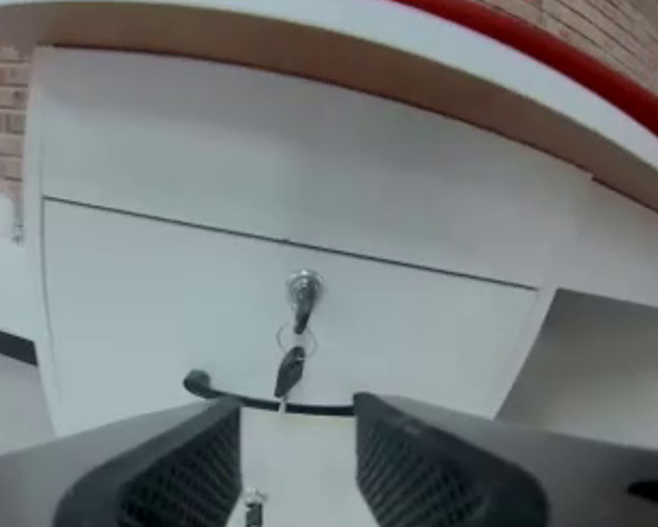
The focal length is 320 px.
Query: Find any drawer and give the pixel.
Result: (138, 300)
